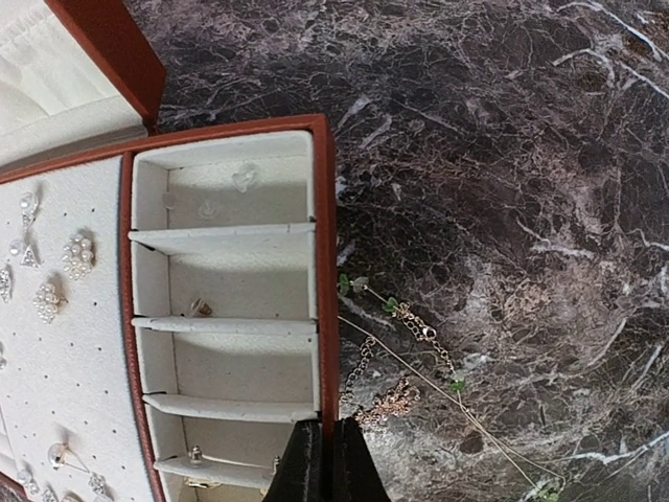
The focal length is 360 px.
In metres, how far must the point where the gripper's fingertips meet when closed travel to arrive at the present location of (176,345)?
0.052

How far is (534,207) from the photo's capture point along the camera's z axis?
0.174m

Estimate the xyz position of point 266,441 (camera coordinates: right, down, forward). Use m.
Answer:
(-0.017, 0.056, 0.095)

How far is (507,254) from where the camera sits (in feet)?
0.577

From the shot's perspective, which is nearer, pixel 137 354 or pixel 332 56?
pixel 137 354

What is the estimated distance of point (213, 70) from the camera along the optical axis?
17.7 centimetres

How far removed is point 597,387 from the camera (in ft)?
0.580

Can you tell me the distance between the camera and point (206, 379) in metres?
0.098

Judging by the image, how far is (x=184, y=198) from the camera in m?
0.100

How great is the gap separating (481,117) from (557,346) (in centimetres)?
14.0

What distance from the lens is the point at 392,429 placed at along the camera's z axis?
18.2 cm

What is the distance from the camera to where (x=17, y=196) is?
101 millimetres

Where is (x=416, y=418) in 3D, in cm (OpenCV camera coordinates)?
(5.1, 9.3, 18.1)

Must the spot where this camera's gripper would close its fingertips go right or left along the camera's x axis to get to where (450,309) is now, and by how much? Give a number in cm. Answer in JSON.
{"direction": "right", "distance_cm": 6.5}

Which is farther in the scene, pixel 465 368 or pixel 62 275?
pixel 465 368

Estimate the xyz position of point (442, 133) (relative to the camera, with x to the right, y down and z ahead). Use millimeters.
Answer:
(62, -62, 175)

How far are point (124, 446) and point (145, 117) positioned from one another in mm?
116

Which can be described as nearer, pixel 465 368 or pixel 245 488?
pixel 245 488

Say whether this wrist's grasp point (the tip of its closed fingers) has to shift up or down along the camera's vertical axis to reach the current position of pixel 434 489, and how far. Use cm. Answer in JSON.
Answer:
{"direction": "down", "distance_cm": 9.7}

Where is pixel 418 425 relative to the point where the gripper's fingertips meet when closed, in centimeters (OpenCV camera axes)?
(5.3, 4.5, 8.8)

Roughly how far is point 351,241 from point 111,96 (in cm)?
12.7

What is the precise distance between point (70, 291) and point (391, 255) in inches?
5.62

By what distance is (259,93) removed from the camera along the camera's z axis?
0.177 m

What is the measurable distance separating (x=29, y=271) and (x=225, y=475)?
0.097 metres

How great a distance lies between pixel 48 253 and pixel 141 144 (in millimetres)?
52
